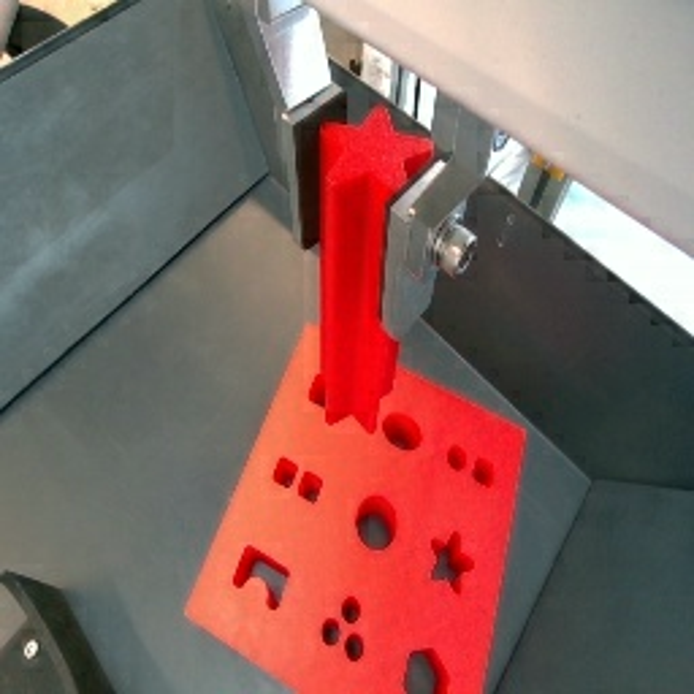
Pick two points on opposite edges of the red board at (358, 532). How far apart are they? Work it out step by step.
Physical size ≈ 22.6 cm
Opposite edges: (241, 483), (496, 591)
Size in the image = sqrt((496 - 241)^2 + (591 - 483)^2) = 277 px
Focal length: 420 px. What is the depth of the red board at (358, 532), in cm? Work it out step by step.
Distance from the camera = focal length * physical size / size in the image = 420 * 22.6 / 277 = 34.3 cm
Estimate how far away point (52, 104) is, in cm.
45.7
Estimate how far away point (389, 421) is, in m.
0.409
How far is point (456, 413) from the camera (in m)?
0.404
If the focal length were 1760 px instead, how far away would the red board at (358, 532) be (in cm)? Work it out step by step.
Distance from the camera = focal length * physical size / size in the image = 1760 * 22.6 / 277 = 143.6 cm
